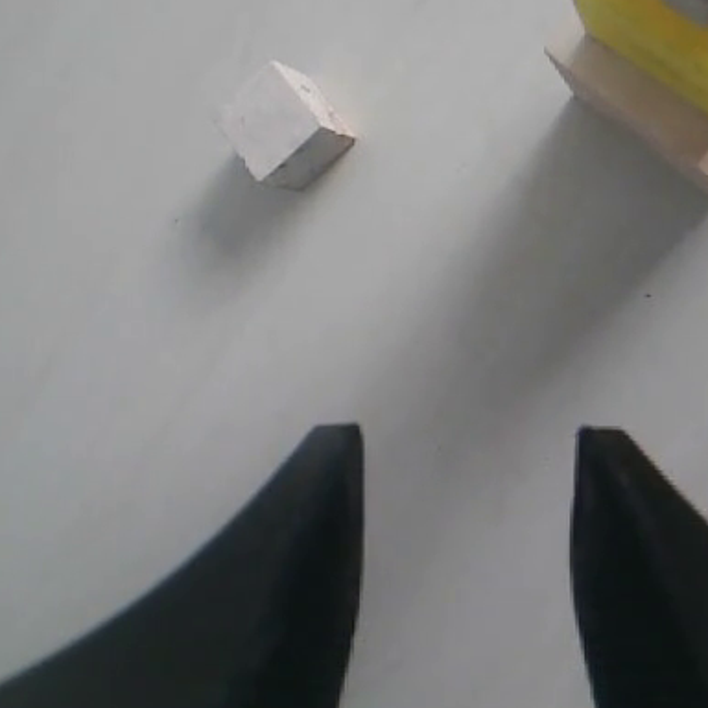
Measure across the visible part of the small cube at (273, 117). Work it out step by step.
Physical span ≈ 5.3 cm
Edge pixels: (246, 82), (318, 176)
Apparent span = √((318 − 246)² + (176 − 82)²) = 118 px
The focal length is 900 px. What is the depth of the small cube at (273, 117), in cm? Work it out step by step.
Depth = focal length × physical span ÷ apparent span = 900 × 5.3 ÷ 118 = 40.4 cm
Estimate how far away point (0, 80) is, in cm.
48.0
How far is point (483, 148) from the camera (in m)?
0.41
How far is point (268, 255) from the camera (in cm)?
43.8
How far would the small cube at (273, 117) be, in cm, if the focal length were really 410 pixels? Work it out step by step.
Depth = focal length × physical span ÷ apparent span = 410 × 5.3 ÷ 118 = 18.4 cm
